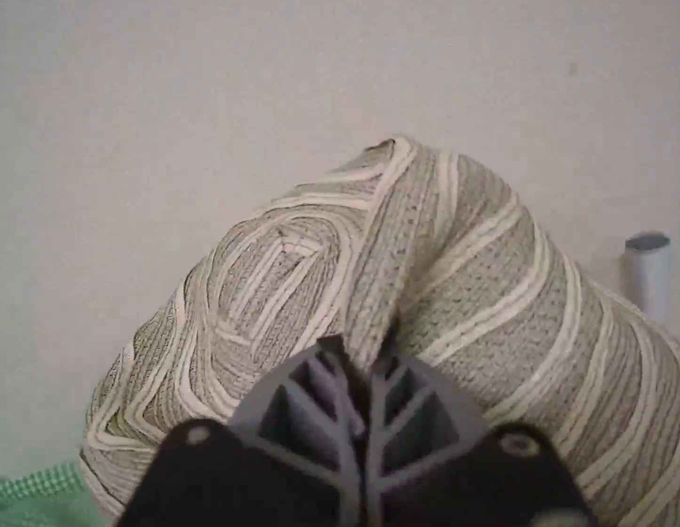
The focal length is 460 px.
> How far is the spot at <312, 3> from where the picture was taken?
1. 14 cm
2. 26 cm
2. 26 cm
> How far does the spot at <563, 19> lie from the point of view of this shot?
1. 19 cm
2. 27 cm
2. 27 cm
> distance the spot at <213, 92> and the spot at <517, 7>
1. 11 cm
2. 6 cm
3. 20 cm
3. 20 cm
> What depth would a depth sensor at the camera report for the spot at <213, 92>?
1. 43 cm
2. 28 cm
2. 28 cm
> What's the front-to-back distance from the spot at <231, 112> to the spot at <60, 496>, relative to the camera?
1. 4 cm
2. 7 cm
1. 4 cm
